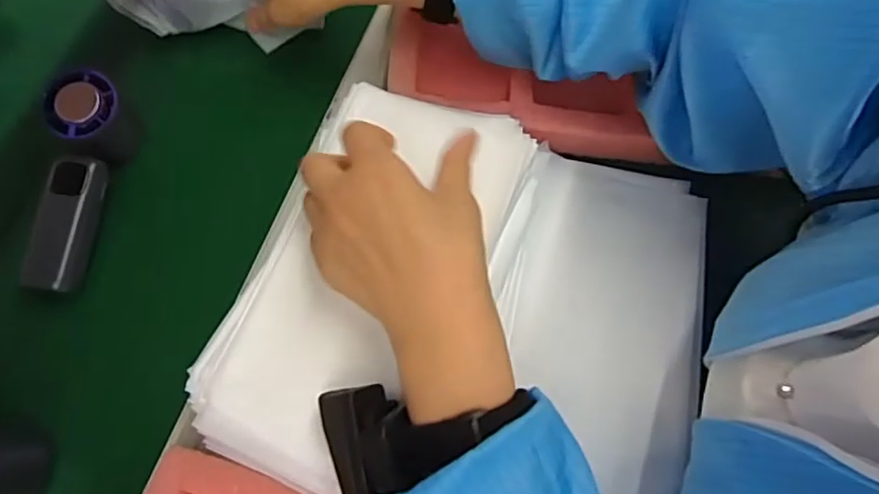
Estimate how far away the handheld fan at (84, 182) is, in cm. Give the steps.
Edges: (97, 71), (64, 296)
Physical size ~ 15.6 cm
Apparent size = sqrt((97 - 64)**2 + (296 - 71)**2) = 227 px
Focal length ~ 590 px
Distance from the camera = focal length * physical size / apparent size = 590 * 15.6 / 227 = 40.5 cm
